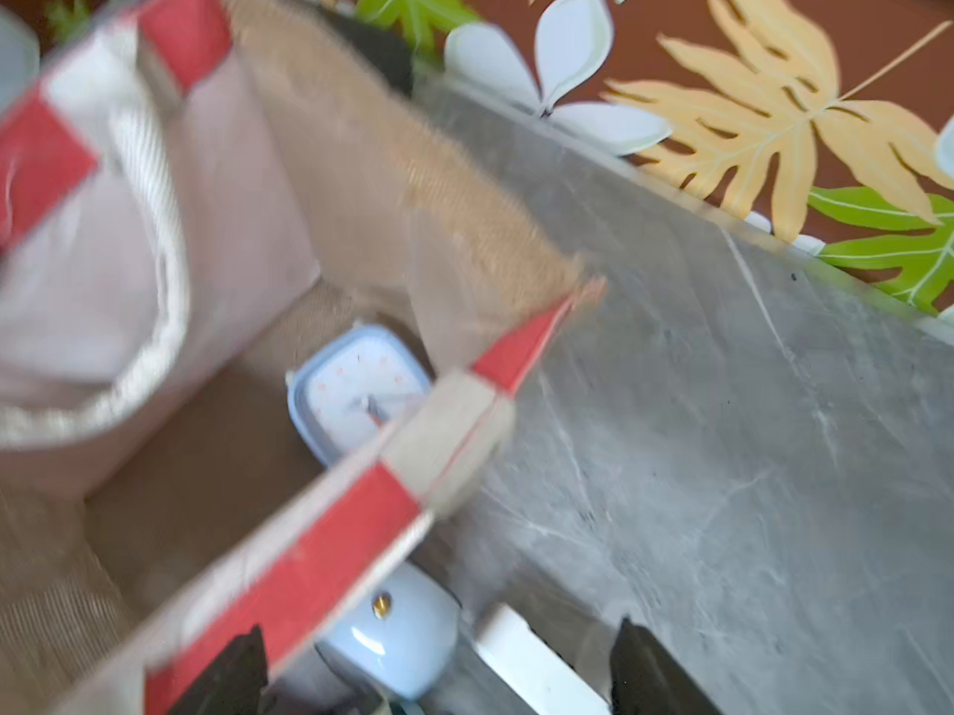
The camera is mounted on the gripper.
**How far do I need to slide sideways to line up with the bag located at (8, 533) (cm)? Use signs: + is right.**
-22.9

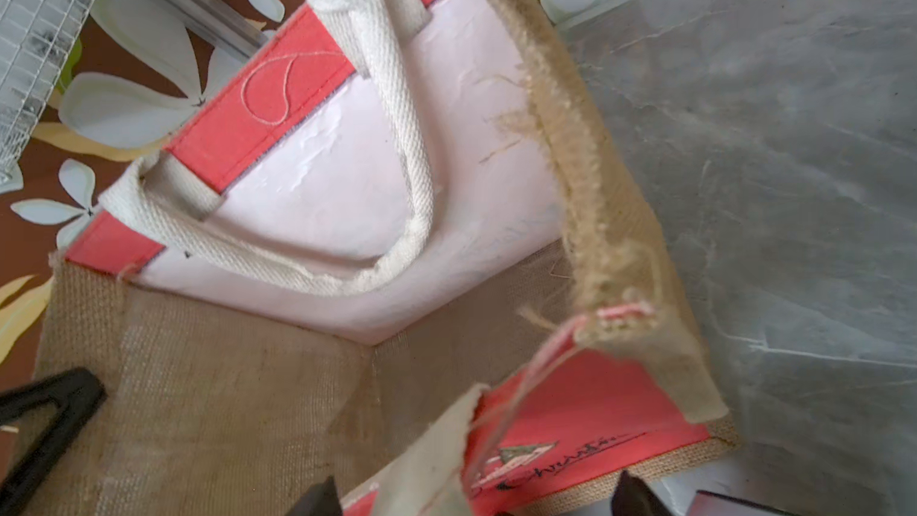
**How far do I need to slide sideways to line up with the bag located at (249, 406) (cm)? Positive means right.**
-14.1

